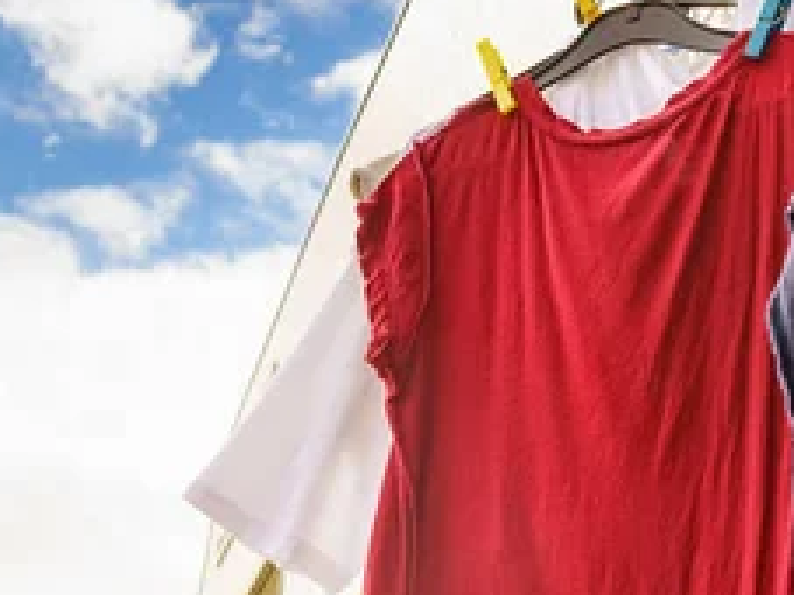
Find the distance between the shirt sleeve located at (309, 453) and the hanging laundry located at (585, 519). [meters] Return JSON.
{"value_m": 0.26}
Give me the depth of the shirt sleeve located at (309, 453). [meters] Return JSON.
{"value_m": 1.50}
How far into the scene is the hanging laundry located at (585, 519), counting from the camera, in meters? Return JSON.
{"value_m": 1.35}
